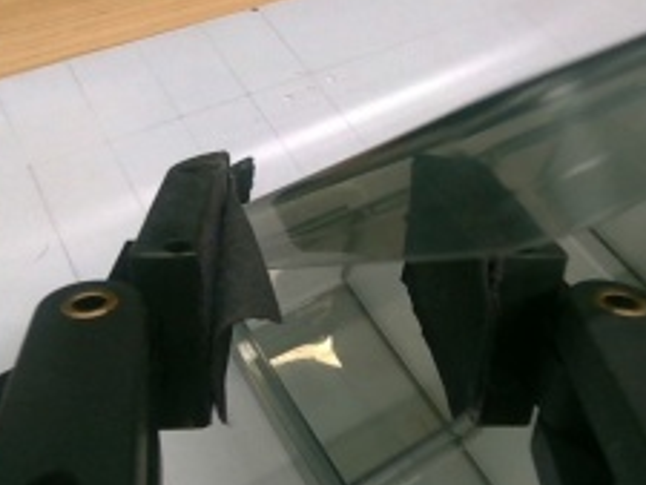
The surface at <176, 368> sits 0.086m from the camera.
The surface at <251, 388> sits 0.259m from the camera.
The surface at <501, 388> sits 0.093m from the camera.
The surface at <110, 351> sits 0.069m from the camera.
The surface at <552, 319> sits 0.087m from the camera.
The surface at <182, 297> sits 0.083m from the camera.
